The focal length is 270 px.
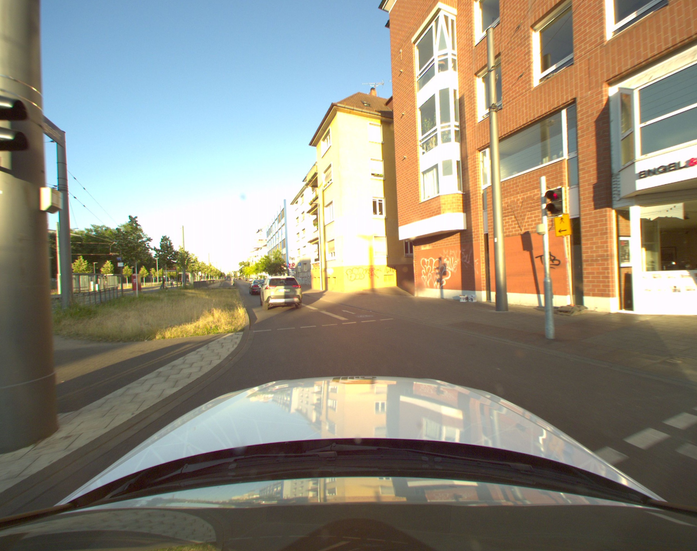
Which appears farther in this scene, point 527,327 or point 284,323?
point 284,323

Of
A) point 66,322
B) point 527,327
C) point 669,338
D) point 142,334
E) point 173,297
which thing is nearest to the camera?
point 669,338

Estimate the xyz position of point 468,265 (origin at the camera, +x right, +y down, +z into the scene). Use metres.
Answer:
(5.50, -0.48, 12.36)

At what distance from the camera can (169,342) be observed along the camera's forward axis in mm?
6545

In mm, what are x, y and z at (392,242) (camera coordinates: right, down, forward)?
(3875, -2900, 23932)

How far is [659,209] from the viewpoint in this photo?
8.50 metres

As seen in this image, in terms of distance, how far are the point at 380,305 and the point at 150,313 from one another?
9.78m

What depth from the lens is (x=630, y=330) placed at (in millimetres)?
5789

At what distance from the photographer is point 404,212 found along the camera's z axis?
1502cm

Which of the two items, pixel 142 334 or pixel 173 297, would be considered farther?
pixel 173 297

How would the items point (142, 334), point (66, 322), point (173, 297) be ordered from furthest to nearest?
1. point (173, 297)
2. point (66, 322)
3. point (142, 334)

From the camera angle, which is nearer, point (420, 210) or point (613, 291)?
point (613, 291)

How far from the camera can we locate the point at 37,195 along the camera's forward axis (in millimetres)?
2705

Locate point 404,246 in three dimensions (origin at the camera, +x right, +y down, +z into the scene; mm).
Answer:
(5060, -2582, 24383)

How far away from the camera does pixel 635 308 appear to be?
7.40 metres

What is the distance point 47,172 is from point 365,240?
20688 millimetres

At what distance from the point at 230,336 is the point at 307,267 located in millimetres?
35898

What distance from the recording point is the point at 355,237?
22.6 meters

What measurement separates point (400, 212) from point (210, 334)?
11.6 meters

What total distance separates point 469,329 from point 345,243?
16.0 meters

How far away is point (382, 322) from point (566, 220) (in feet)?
20.4

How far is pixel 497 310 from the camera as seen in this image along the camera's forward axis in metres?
9.24

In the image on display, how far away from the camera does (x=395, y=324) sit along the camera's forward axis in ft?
26.6
